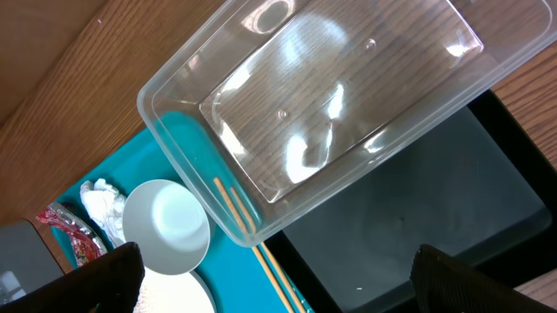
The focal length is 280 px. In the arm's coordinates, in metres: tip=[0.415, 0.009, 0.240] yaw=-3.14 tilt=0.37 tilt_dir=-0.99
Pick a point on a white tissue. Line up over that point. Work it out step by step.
White tissue: pixel (103, 200)
Where the gripper would land: (321, 160)
Error right in the picture ~ -0.291 m
Error up in the picture ~ -0.063 m
Picture right, in the arm's axes = (cos(yaw), sin(yaw)) = (cos(-3.14), sin(-3.14)) = (-1.000, -0.002)
Picture up, in the arm's axes = (-sin(yaw), cos(yaw)) = (0.002, -1.000)
Move = error right * picture right + error up * picture up = -0.291 * (-1.000, -0.002) + (-0.063) * (0.002, -1.000) = (0.291, 0.064) m
Goal = tip + move = (0.415, 0.009) + (0.291, 0.064) = (0.706, 0.073) m
Distance to move = sqrt(0.291**2 + 0.064**2) = 0.298 m
Lined up to begin with (within 0.02 m)? 0.298 >= 0.02, so no
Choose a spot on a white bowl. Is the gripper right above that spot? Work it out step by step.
White bowl: pixel (165, 221)
Where the gripper would land: (321, 160)
Error right in the picture ~ -0.208 m
Error up in the picture ~ -0.091 m
Picture right, in the arm's axes = (cos(yaw), sin(yaw)) = (cos(-3.14), sin(-3.14)) = (-1.000, -0.002)
Picture up, in the arm's axes = (-sin(yaw), cos(yaw)) = (0.002, -1.000)
Move = error right * picture right + error up * picture up = -0.208 * (-1.000, -0.002) + (-0.091) * (0.002, -1.000) = (0.208, 0.091) m
Goal = tip + move = (0.415, 0.009) + (0.208, 0.091) = (0.623, 0.100) m
Distance to move = sqrt(0.208**2 + 0.091**2) = 0.227 m
Lined up (within 0.02 m)? 0.227 >= 0.02, so no
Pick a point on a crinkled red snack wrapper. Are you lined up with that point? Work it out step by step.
Crinkled red snack wrapper: pixel (57, 216)
Where the gripper would land: (321, 160)
Error right in the picture ~ -0.361 m
Error up in the picture ~ -0.087 m
Picture right, in the arm's axes = (cos(yaw), sin(yaw)) = (cos(-3.14), sin(-3.14)) = (-1.000, -0.002)
Picture up, in the arm's axes = (-sin(yaw), cos(yaw)) = (0.002, -1.000)
Move = error right * picture right + error up * picture up = -0.361 * (-1.000, -0.002) + (-0.087) * (0.002, -1.000) = (0.361, 0.088) m
Goal = tip + move = (0.415, 0.009) + (0.361, 0.088) = (0.776, 0.097) m
Distance to move = sqrt(0.361**2 + 0.088**2) = 0.372 m
Lined up (within 0.02 m)? 0.372 >= 0.02, so no
